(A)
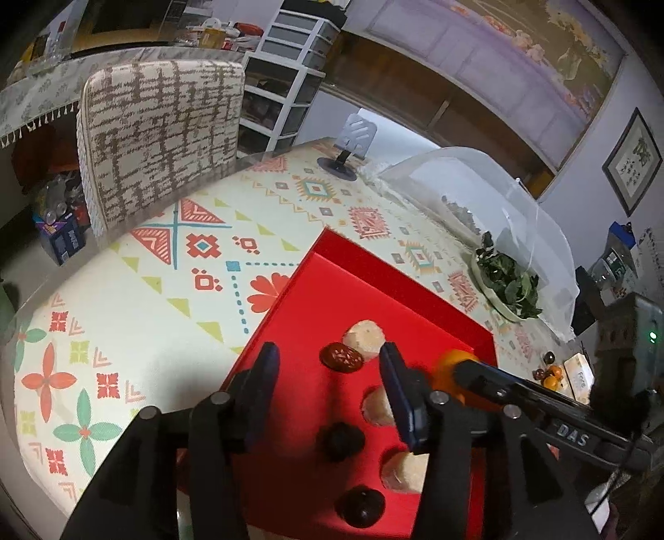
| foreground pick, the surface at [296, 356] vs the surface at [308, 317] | the surface at [296, 356] |
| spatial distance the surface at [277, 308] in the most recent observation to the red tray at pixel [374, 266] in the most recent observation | 11cm |
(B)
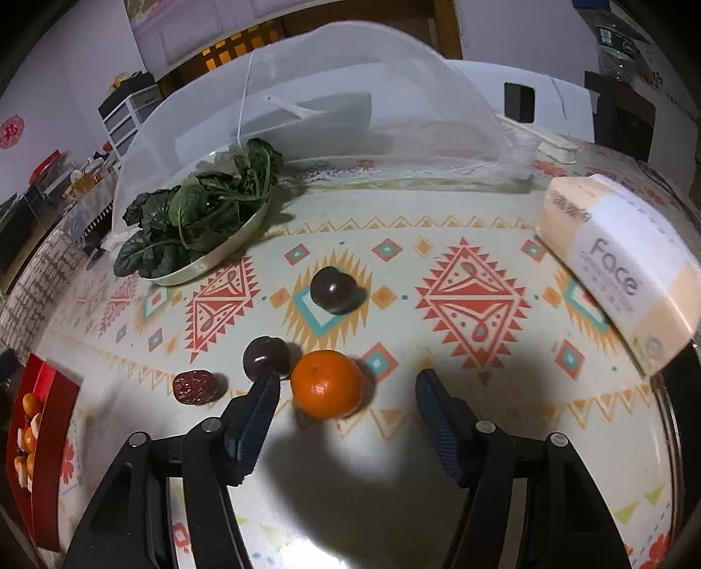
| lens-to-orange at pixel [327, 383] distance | 11cm |
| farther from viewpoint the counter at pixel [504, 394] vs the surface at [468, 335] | the surface at [468, 335] |
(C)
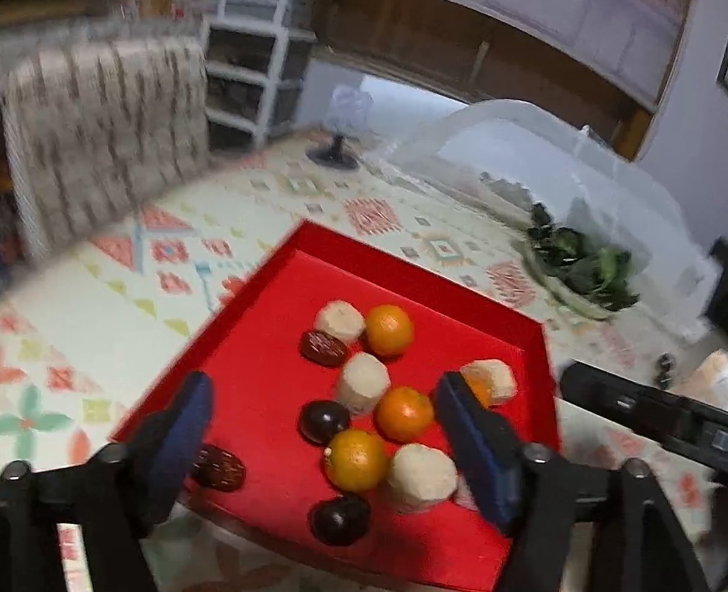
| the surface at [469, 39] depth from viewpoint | 126cm |
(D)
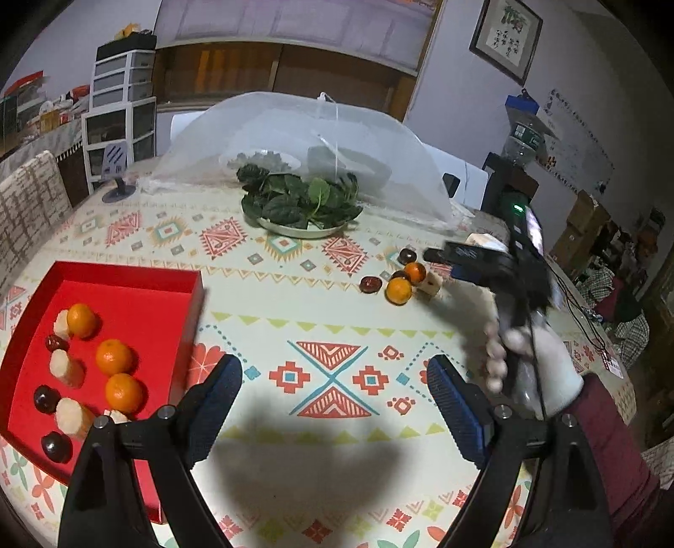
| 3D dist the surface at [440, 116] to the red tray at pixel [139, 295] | 164cm |
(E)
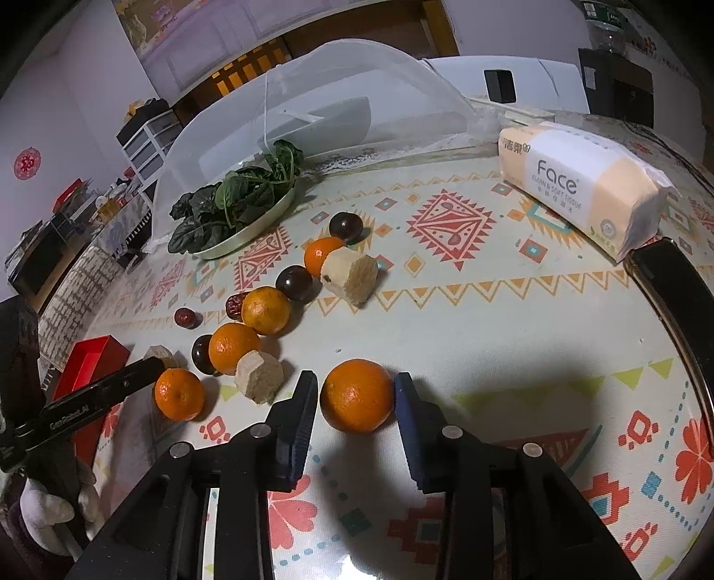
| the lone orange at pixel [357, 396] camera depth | 11cm |
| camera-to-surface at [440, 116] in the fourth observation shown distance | 120cm |
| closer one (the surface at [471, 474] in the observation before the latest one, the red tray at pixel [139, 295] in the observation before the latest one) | the surface at [471, 474] in the observation before the latest one |
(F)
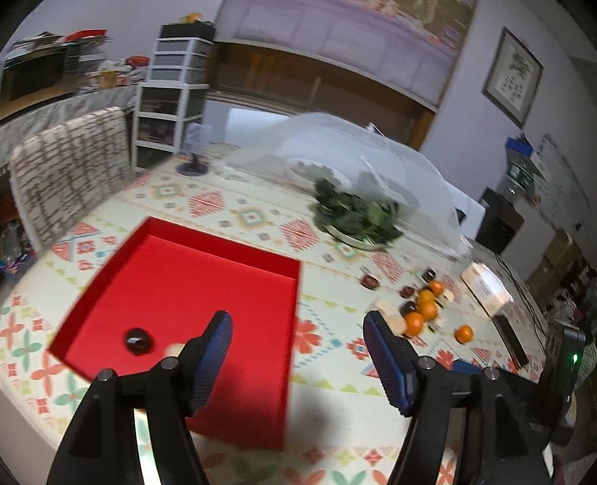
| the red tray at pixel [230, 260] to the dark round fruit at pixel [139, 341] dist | 17cm |
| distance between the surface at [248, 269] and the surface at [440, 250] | 50cm |
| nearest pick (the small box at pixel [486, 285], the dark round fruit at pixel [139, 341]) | the dark round fruit |
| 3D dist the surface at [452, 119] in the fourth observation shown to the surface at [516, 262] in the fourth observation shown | 151cm |
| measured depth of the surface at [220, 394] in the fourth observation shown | 9cm |
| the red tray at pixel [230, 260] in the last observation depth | 32cm |
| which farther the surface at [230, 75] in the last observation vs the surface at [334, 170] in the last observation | the surface at [230, 75] in the last observation |
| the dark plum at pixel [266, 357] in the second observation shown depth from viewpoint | 13cm |
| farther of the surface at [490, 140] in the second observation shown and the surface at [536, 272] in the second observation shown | the surface at [490, 140] in the second observation shown |
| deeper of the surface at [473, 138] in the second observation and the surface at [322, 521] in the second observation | the surface at [473, 138] in the second observation |
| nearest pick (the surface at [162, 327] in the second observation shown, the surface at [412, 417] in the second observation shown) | the surface at [412, 417] in the second observation shown |
